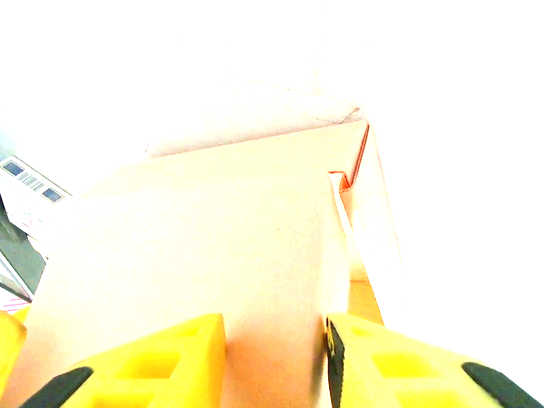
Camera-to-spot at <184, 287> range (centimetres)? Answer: 11.5 cm.
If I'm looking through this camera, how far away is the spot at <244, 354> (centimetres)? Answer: 9.3 cm.
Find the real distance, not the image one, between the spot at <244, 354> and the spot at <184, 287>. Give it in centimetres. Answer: 3.4 cm.
